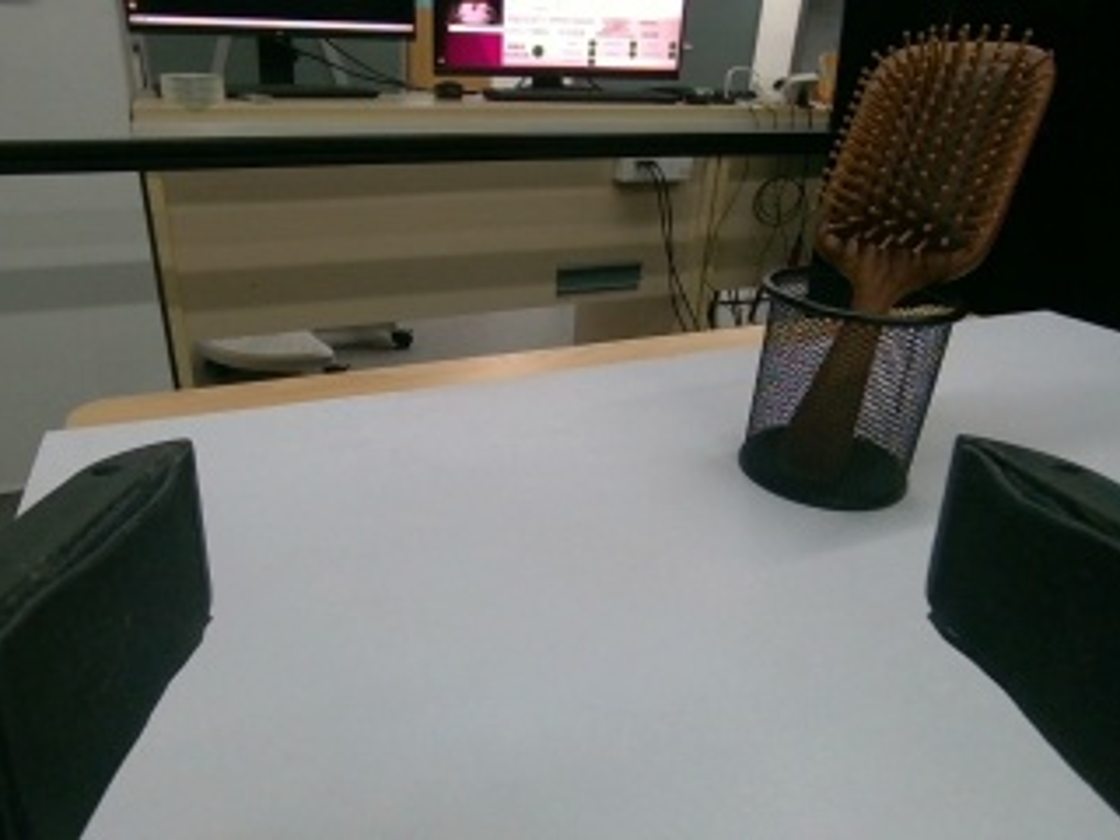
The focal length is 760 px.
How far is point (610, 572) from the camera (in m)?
0.312
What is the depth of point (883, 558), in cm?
32.5
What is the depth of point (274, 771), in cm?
22.0
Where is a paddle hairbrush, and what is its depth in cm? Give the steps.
Location: (939, 131)
Endpoints: (821, 221), (965, 276)
Span in pixels = sqrt((965 - 821)^2 + (276 - 221)^2) = 154 px
Real span: about 6.9 cm
Depth = focal length * real span / span in pixels = 760 * 6.9 / 154 = 34.1 cm
